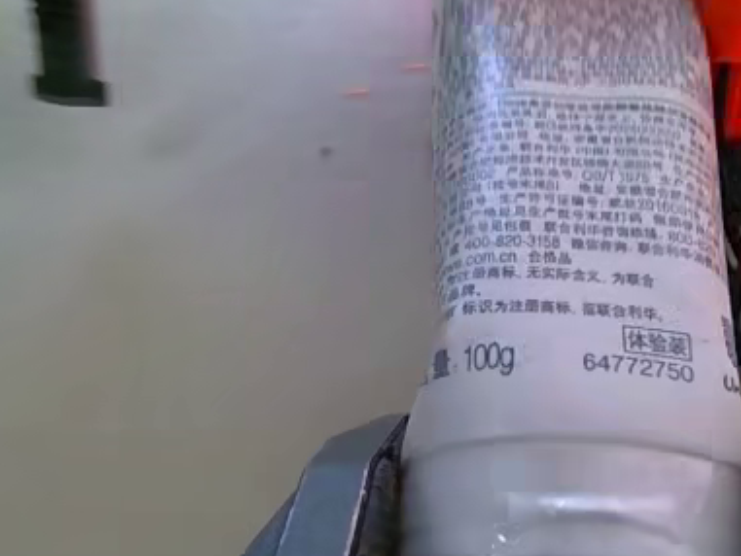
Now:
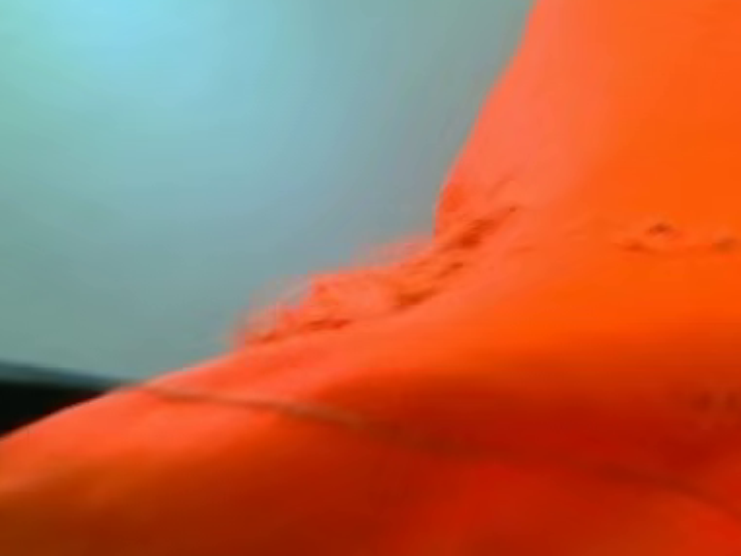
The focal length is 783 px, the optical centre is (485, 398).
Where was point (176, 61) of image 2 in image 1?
out of view
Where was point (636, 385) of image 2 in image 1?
out of view
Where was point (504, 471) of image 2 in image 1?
out of view
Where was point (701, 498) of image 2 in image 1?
out of view
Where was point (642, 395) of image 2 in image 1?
out of view
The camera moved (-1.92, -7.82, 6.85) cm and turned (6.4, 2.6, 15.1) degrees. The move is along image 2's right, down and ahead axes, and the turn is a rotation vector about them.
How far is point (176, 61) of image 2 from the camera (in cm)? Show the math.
In image 1: out of view, so can't triangulate
Depth ≈ 21.4 cm
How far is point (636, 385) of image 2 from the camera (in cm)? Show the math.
In image 1: out of view, so can't triangulate
Depth ≈ 5.8 cm
